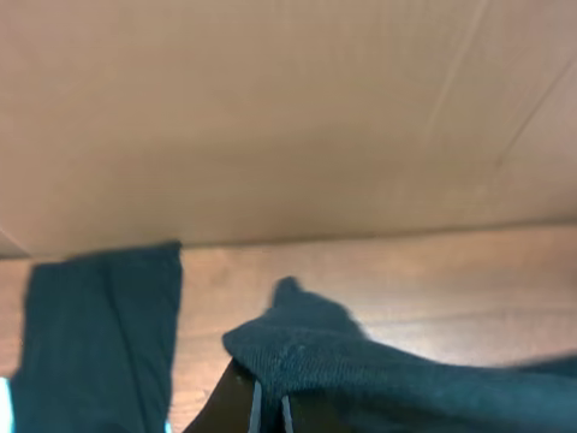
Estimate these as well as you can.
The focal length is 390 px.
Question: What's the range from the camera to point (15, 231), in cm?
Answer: 66.2

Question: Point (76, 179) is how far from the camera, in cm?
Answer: 55.2

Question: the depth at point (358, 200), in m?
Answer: 0.636

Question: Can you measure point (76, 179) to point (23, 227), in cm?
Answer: 19.5

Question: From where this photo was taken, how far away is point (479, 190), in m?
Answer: 0.643

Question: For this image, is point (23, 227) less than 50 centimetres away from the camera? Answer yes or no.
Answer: no

